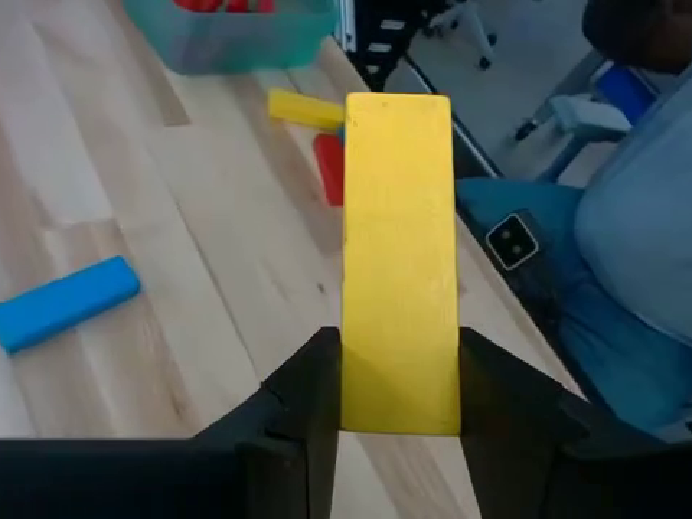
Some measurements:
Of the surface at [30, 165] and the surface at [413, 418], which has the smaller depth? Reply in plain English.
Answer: For the surface at [30, 165] versus the surface at [413, 418], closer to the camera is the surface at [413, 418].
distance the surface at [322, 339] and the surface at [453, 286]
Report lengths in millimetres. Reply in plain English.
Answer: Taking depth into account, the surface at [322, 339] and the surface at [453, 286] are 31 mm apart.
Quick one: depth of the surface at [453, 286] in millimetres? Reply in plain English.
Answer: From where the picture was taken, the surface at [453, 286] is about 101 mm away.
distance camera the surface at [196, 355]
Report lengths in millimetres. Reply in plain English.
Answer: In camera coordinates, the surface at [196, 355] has a depth of 296 mm.
